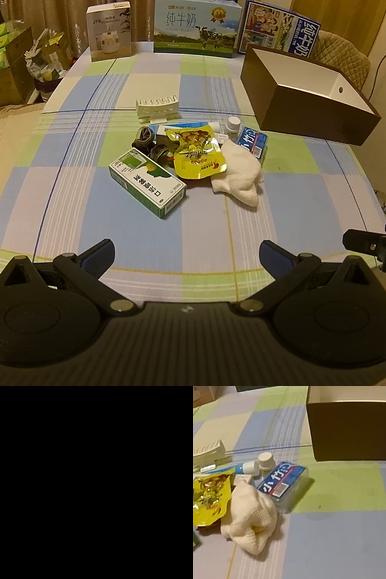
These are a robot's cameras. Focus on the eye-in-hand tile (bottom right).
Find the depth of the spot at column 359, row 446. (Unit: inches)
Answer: 16.2
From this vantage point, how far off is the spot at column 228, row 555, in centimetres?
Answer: 33.4
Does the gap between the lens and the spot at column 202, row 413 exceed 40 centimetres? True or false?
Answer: true
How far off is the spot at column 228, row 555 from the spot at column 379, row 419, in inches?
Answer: 12.2
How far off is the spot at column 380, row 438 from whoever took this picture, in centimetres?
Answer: 39.0
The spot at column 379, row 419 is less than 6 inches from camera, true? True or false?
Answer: false
